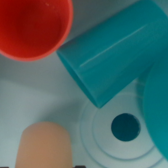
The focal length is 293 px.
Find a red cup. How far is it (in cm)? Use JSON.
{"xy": [26, 10], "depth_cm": 17.8}
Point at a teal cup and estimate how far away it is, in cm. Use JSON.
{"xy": [116, 52], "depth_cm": 15.6}
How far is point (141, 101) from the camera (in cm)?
18.6
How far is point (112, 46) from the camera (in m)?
0.16
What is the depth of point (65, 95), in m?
0.19
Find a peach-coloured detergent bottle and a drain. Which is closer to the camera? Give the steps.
Peach-coloured detergent bottle: pixel (43, 156), depth ≈ 13.7 cm
Drain: pixel (125, 127), depth ≈ 19.0 cm
Comparison: 13.7 < 19.0
Closer to the camera: peach-coloured detergent bottle
